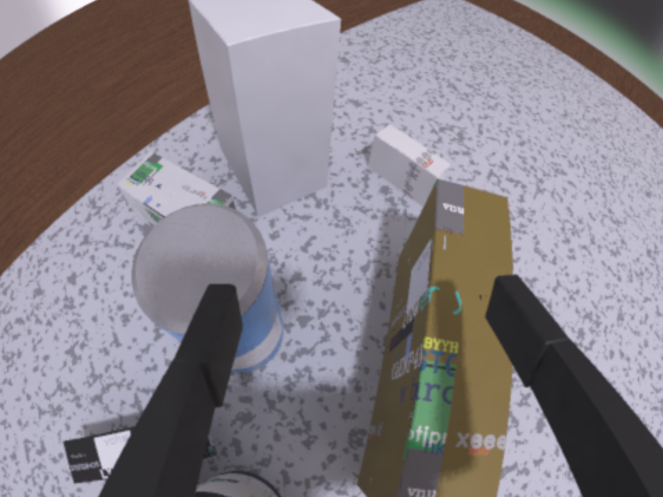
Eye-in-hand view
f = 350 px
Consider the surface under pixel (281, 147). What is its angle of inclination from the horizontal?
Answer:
90 degrees
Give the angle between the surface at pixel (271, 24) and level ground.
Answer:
1 degree
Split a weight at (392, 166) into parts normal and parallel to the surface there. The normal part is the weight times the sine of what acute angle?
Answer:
0 degrees
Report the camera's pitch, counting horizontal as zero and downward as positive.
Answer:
62 degrees
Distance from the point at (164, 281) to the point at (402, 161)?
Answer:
23cm
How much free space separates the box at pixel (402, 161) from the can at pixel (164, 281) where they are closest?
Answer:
16cm
